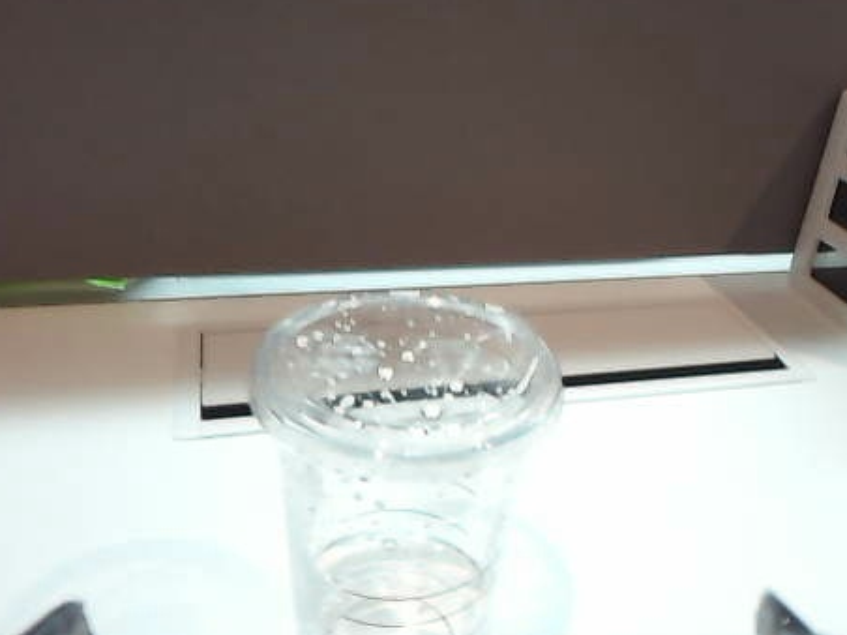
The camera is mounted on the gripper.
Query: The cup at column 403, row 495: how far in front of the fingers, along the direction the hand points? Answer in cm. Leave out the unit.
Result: 11.8
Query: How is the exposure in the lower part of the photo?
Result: Very bright and overexposed
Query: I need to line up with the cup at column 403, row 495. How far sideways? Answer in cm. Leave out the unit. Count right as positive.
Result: -2.0
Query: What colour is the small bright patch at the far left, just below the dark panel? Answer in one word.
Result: Green
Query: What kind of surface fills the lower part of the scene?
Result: It is a flat white tabletop with a rectangular flap or panel set into it.
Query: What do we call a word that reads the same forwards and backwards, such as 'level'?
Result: A word that reads the same in both directions is called a palindrome.
